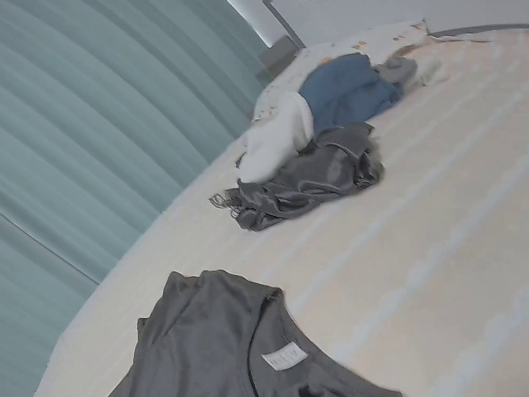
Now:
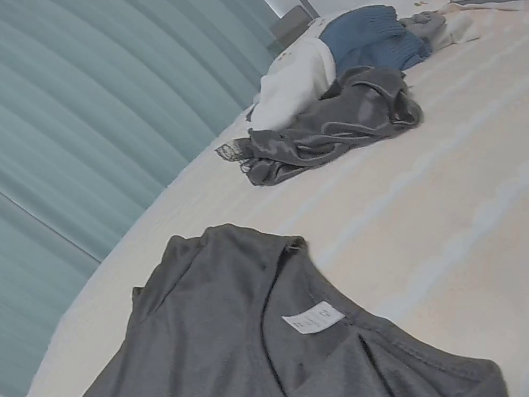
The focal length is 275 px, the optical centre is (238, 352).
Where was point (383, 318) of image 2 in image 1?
[333, 358]
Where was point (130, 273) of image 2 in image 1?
[131, 301]
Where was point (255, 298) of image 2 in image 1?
[243, 336]
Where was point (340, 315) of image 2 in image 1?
[304, 354]
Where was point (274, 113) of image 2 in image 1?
[259, 166]
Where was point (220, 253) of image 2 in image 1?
[214, 295]
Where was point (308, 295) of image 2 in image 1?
[282, 336]
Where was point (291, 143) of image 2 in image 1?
[273, 197]
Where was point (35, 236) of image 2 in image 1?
[34, 257]
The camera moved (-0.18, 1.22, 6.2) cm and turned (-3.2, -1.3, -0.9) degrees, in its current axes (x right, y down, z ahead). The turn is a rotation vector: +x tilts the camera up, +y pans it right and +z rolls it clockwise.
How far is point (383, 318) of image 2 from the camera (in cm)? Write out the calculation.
Match in image 1: (333, 358)
Lens distortion: too large to triangulate
Depth by eye ≈ 13.4 cm
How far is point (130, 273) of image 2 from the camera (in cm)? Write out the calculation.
Match in image 1: (131, 301)
Lens distortion: too large to triangulate
Depth by eye ≈ 59.3 cm
